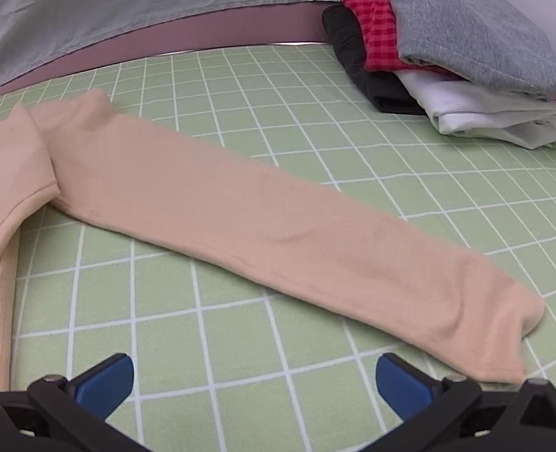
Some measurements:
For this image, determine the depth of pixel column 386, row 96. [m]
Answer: 0.381 metres from the camera.
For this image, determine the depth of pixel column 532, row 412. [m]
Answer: 0.068 metres from the camera.
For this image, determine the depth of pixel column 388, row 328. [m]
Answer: 0.188 metres from the camera.
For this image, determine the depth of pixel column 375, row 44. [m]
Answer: 0.373 metres from the camera.
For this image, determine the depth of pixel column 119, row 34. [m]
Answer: 0.489 metres from the camera.
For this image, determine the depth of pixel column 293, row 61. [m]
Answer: 0.495 metres from the camera.
